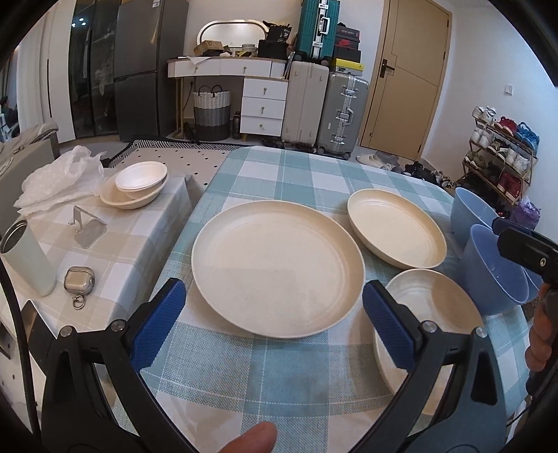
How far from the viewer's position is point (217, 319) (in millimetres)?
232

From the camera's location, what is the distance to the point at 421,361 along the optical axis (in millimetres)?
45

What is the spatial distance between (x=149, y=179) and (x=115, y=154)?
1.982m

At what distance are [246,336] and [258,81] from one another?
7.015 ft

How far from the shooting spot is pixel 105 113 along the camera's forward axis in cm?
190.2

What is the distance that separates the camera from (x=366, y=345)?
0.218m

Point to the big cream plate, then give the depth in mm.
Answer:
[277, 268], 301 mm

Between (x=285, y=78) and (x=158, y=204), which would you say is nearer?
(x=158, y=204)

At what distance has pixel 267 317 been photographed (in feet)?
0.797

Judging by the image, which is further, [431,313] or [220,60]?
[220,60]

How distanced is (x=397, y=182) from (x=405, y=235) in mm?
304

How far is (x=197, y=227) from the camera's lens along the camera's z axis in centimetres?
35.1

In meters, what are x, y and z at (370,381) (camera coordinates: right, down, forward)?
(0.116, 0.196, 0.178)

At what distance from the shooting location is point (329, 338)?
227mm

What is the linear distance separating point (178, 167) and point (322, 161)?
1.411m

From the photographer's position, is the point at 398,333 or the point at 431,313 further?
the point at 431,313

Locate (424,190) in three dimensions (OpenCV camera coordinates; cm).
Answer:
(54.5, -9.6, 62.3)

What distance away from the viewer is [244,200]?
43.0cm
